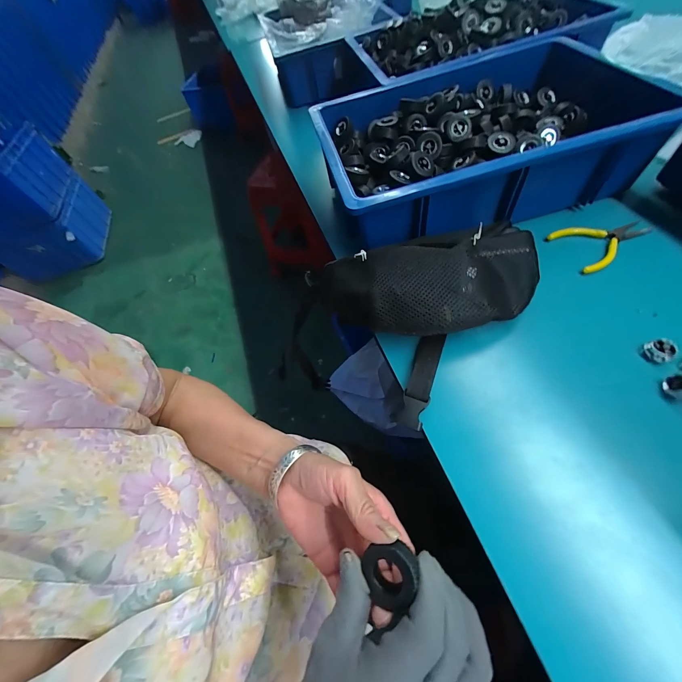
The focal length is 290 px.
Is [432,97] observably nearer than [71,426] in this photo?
No

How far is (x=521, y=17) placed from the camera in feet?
1.72

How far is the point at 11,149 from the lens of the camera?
58.00 inches

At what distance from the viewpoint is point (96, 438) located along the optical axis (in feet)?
0.60

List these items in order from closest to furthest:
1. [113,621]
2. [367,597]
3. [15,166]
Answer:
1. [113,621]
2. [367,597]
3. [15,166]

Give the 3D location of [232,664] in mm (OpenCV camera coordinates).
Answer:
(-87, 259, 232)

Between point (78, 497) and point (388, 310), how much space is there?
28.3 centimetres

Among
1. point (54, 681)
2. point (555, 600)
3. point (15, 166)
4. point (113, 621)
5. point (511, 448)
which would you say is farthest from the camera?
point (15, 166)

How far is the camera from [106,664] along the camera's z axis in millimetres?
145

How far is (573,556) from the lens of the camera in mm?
240

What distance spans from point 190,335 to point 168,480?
1414 millimetres

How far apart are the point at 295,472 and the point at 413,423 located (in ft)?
0.44

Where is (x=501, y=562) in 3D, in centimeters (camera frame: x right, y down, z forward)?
(13.8, 19.1, 24.9)

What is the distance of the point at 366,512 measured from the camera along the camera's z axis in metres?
0.21

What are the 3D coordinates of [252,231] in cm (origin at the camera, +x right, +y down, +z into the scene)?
(-52.5, -65.0, 172.5)

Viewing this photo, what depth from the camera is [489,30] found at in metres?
0.55

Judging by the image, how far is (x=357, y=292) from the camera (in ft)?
1.09

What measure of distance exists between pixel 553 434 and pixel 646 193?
419mm

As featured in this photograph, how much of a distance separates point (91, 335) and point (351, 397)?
0.68 meters

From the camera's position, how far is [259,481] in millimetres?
266

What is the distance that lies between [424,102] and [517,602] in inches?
25.41

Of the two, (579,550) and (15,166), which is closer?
(579,550)
